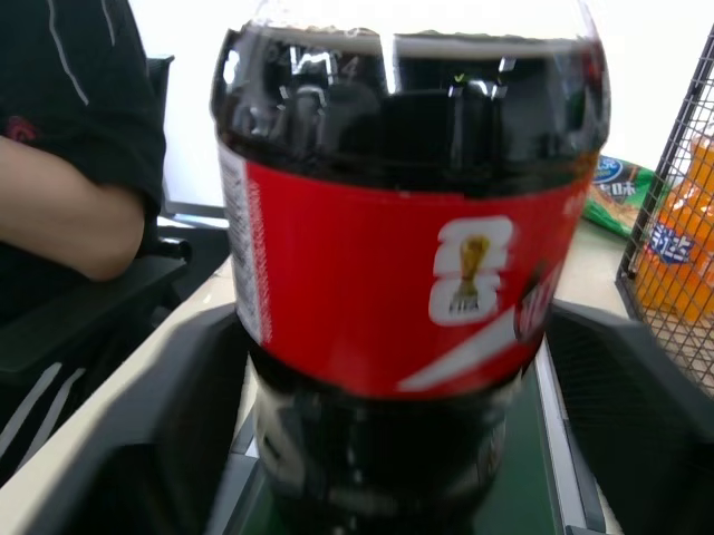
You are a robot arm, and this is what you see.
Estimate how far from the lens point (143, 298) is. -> 450 mm
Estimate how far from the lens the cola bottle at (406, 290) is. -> 55 mm
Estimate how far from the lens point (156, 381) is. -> 63 mm
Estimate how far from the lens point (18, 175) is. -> 353 mm
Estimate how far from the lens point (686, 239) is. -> 280 mm
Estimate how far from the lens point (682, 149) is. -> 287 mm
